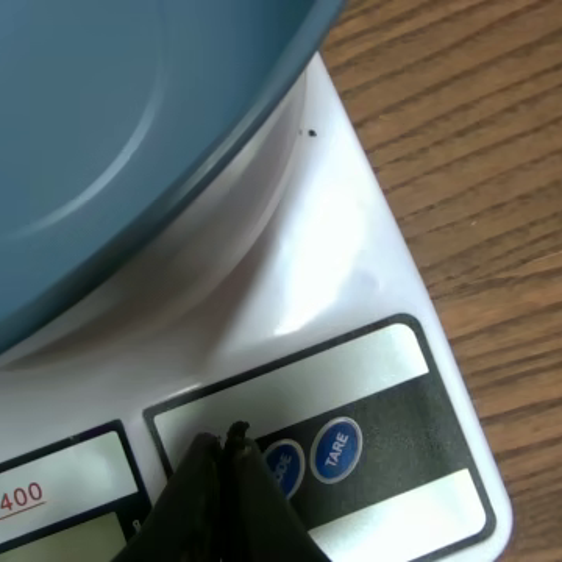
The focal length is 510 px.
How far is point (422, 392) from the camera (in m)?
0.118
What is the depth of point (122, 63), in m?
0.116
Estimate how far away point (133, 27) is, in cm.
11.7
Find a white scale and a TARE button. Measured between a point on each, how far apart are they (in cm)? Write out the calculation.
White scale: at (356, 313), depth ≈ 12.0 cm
TARE button: at (336, 450), depth ≈ 11.7 cm
Difference in the image plane ≈ 3.2 cm
Depth difference = 12.0 − 11.7 = 0.3 cm
Distance = √(difference in the image plane² + depth difference²) = √(3.2² + 0.3²) = 3.2 cm
